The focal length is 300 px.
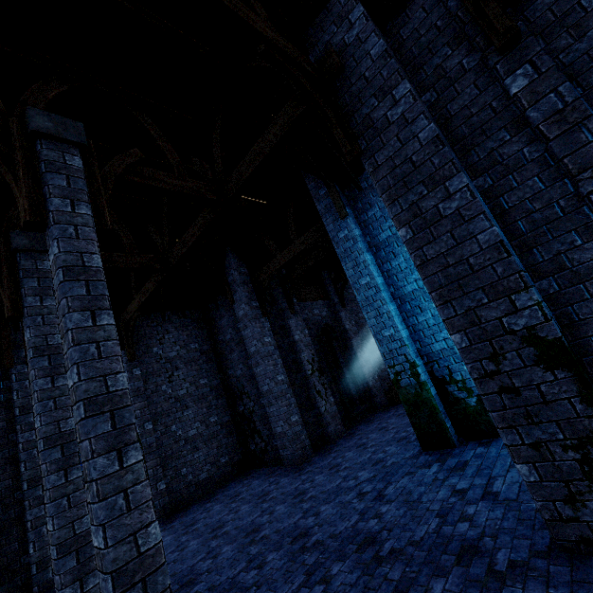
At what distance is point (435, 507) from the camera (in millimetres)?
4828

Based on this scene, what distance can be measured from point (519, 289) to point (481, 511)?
10.8ft

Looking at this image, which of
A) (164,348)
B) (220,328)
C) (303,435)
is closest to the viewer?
(303,435)

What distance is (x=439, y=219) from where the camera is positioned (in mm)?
3843

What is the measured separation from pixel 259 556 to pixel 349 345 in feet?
35.1

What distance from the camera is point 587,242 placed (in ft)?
10.9

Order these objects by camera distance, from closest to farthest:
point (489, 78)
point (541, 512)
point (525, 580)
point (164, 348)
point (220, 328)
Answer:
point (525, 580), point (541, 512), point (489, 78), point (164, 348), point (220, 328)

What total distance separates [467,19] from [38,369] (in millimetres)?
8582

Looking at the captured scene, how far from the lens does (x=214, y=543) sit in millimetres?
6553

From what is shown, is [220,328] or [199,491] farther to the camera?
[220,328]

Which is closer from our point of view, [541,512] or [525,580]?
[525,580]

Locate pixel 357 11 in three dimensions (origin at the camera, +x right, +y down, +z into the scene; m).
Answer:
(0.90, -4.18, 4.48)

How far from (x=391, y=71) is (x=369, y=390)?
516 inches

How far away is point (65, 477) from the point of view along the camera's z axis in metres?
5.08

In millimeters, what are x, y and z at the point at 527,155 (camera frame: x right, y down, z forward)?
(2746, -1670, 3631)

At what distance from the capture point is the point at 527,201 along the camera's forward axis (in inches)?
144

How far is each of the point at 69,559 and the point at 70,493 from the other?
92 cm

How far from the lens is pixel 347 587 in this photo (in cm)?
380

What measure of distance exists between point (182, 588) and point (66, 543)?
2070mm

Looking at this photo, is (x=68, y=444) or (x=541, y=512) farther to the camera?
(x=68, y=444)

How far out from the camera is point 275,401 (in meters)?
10.7

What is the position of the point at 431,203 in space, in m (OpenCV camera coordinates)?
(1.73, -1.19, 3.90)

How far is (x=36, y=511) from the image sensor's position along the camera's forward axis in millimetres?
7870
